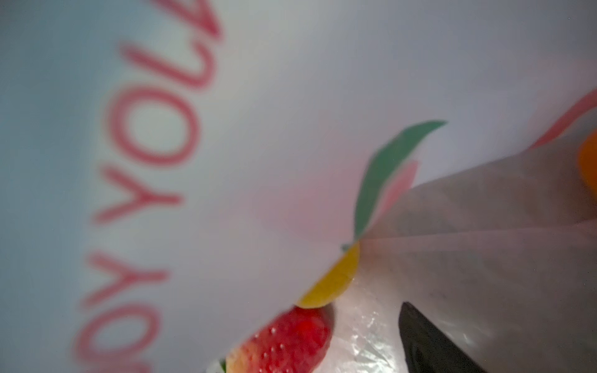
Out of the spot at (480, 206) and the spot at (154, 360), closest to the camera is the spot at (154, 360).
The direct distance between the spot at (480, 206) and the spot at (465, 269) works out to 0.03m.
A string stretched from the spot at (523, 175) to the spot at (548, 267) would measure 0.04m.
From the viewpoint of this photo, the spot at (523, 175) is 0.11m away.
